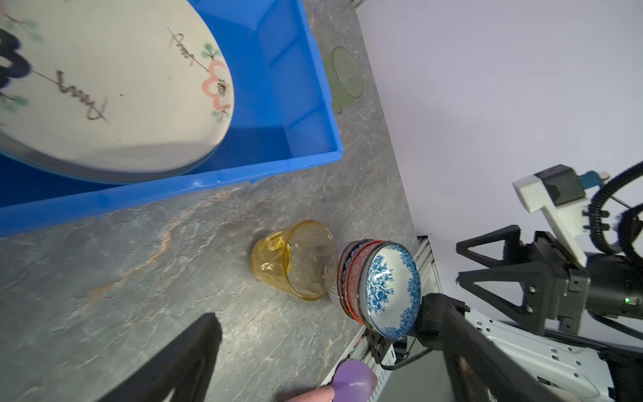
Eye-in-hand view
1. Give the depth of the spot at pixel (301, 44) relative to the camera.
315 mm
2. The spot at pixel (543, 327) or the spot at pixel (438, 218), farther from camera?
the spot at pixel (438, 218)
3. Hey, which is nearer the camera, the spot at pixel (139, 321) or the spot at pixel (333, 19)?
the spot at pixel (139, 321)
